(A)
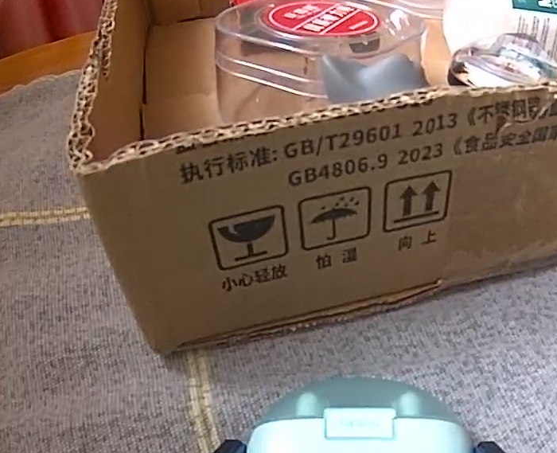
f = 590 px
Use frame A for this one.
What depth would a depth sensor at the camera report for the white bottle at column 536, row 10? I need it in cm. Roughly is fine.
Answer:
About 23 cm.
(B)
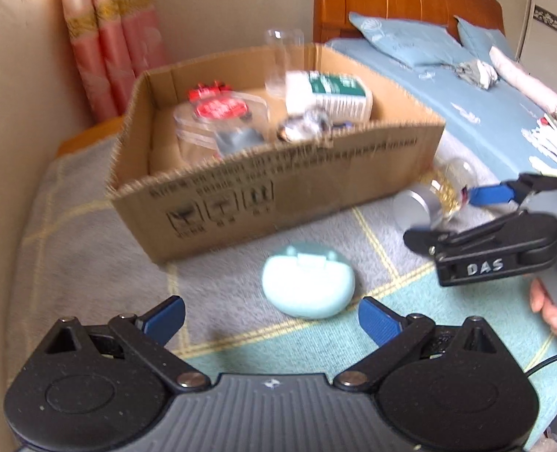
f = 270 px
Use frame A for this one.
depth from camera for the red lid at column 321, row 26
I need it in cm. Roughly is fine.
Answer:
About 21 cm.
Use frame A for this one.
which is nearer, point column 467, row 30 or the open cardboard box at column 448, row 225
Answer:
The open cardboard box at column 448, row 225.
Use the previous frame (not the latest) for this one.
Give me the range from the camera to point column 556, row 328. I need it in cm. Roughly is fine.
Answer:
About 18 cm.
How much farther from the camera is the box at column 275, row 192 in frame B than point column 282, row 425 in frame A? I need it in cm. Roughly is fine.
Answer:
4 cm.
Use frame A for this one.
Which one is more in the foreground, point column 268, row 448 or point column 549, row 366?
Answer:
Point column 268, row 448.
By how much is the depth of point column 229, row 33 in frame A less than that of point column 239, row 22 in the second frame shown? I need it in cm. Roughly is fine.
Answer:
78 cm.
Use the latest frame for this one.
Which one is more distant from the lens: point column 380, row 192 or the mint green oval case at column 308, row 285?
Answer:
Point column 380, row 192.
